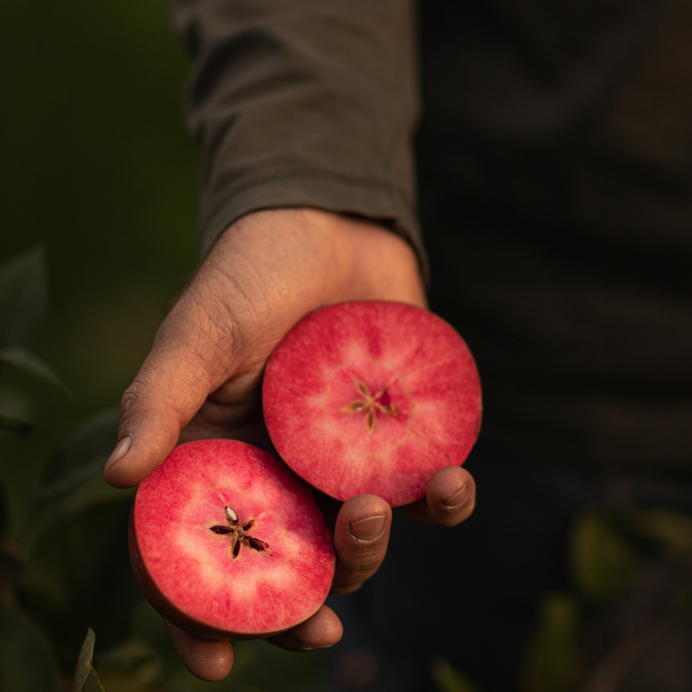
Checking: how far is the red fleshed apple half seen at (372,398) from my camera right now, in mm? 331 mm.
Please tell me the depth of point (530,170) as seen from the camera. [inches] 17 in.
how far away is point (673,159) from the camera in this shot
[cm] 41 cm.
